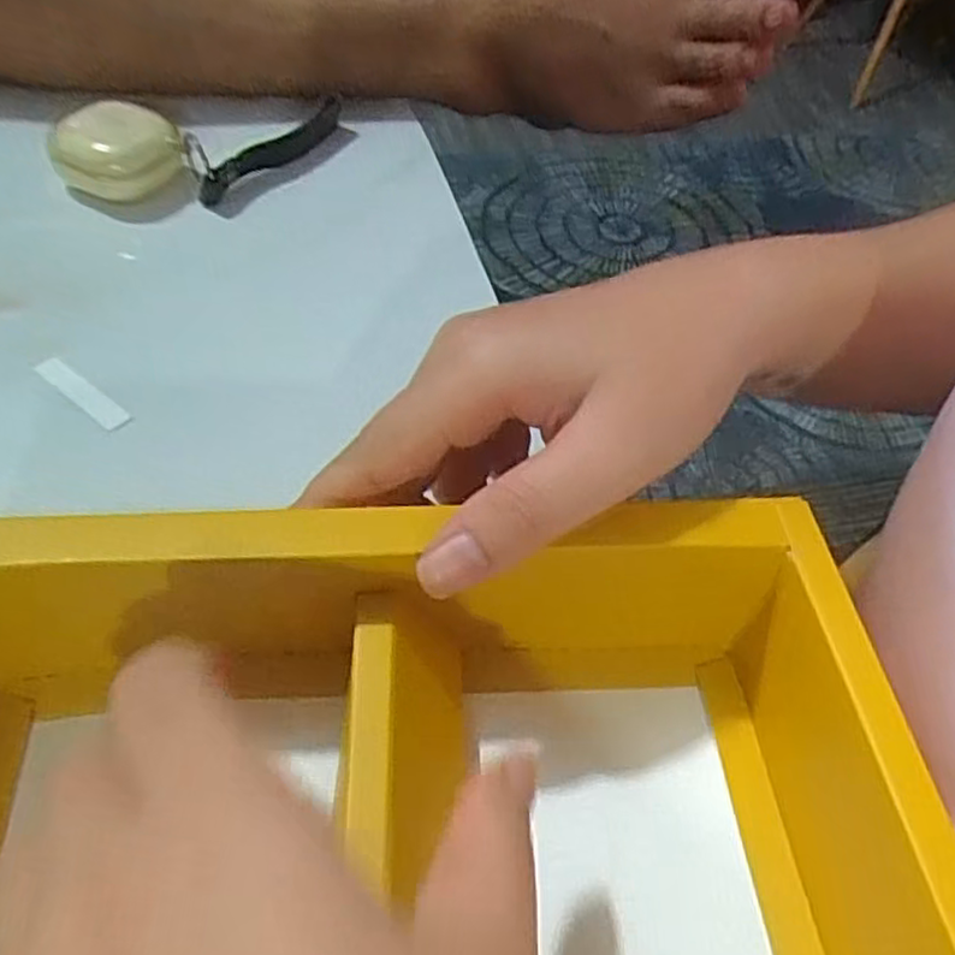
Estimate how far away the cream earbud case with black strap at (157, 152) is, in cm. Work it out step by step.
Opposite edges: (49, 137), (335, 132)
True span ≈ 13.6 cm
Apparent span = √((335 − 49)² + (137 − 132)²) = 286 px
Focal length ≈ 830 px
Distance from the camera = focal length × true span / apparent span = 830 × 13.6 / 286 = 39.5 cm
